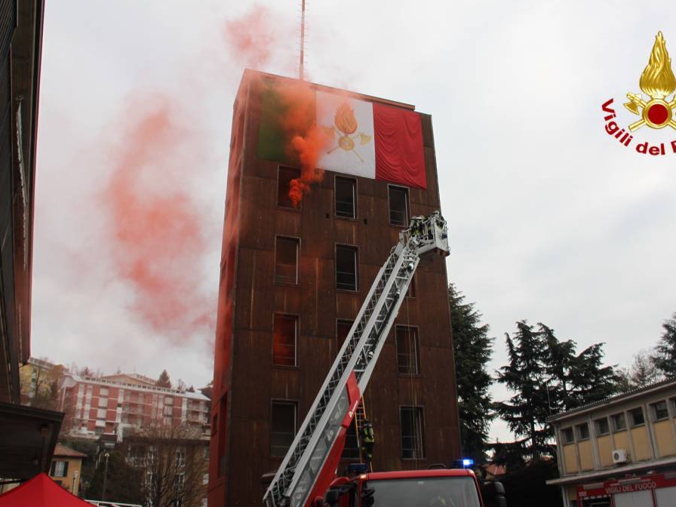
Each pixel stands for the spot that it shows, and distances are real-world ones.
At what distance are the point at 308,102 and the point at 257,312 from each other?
10.9 metres

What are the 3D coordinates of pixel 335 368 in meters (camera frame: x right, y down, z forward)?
(-0.08, 3.61, 18.93)

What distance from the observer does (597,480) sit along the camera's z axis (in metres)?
27.3

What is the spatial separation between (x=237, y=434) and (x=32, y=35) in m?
17.3

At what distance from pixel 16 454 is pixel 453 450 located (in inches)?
673

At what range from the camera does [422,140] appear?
31.9 m

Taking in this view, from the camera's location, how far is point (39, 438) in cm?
1311

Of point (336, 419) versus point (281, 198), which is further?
point (281, 198)

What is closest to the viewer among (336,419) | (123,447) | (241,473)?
(336,419)

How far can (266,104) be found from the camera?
28.8 metres

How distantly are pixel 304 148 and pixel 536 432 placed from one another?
26.8 m

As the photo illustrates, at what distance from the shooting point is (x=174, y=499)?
47.3 meters

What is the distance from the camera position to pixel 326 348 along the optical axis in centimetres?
2555

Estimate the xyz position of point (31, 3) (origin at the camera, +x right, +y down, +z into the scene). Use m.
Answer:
(-4.14, -3.38, 8.26)

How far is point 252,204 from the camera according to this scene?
2694cm

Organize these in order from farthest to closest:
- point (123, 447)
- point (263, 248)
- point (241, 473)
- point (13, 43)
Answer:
point (123, 447), point (263, 248), point (241, 473), point (13, 43)

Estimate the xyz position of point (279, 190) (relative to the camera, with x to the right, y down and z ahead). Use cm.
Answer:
(-273, -294, 2824)

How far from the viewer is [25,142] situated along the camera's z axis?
10.3 meters

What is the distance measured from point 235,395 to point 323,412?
5686 mm

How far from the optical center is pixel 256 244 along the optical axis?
26.3 meters

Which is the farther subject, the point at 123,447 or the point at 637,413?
the point at 123,447

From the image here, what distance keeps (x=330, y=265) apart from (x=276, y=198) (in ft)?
13.0

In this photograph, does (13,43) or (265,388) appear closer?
(13,43)
